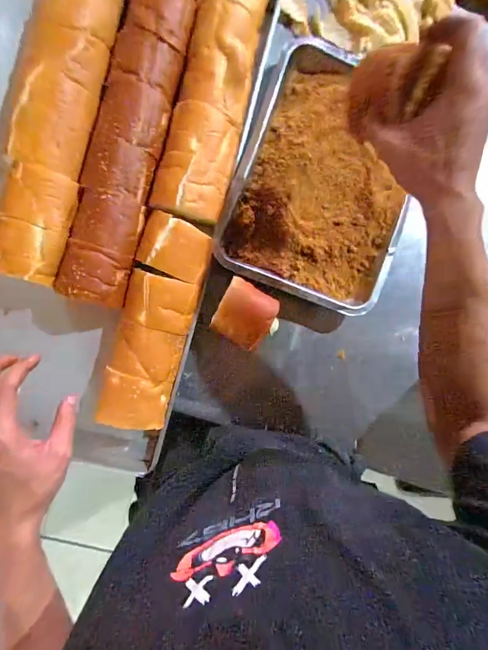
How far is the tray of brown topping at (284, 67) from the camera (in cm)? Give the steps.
Opposite edges: (355, 56), (268, 287)
Real size ≈ 36.4 cm
Apparent size = √((355 − 268)² + (287 − 56)²) = 247 px
Focal length ≈ 350 px
Distance = focal length × real size ÷ apparent size = 350 × 36.4 ÷ 247 = 51.6 cm
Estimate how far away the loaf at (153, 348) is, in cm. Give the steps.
Opposite edges: (165, 276), (121, 429)
Real size ≈ 21.3 cm
Apparent size = √((165 − 121)² + (429 − 276)²) = 159 px
Distance = focal length × real size ÷ apparent size = 350 × 21.3 ÷ 159 = 46.9 cm
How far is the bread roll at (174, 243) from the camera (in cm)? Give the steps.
Opposite edges: (142, 234), (208, 261)
Real size ≈ 9.4 cm
Apparent size = √((208 − 142)² + (261 − 234)²) = 71 px
Distance = focal length × real size ÷ apparent size = 350 × 9.4 ÷ 71 = 46.3 cm
